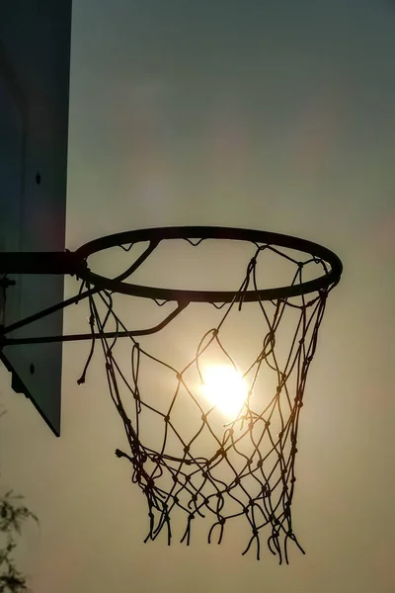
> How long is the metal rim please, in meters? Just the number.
0.43
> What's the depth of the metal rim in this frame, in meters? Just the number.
1.51
